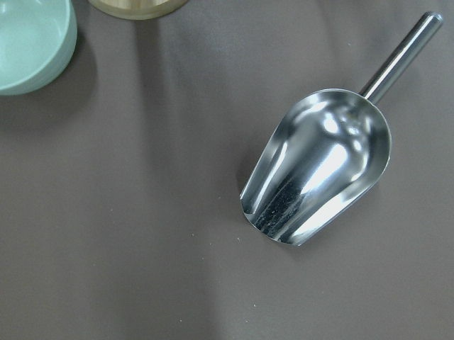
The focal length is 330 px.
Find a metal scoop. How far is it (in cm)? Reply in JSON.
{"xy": [325, 155], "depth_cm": 29.8}
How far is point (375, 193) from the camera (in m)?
0.32
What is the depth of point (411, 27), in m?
0.33
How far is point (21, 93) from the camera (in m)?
0.31
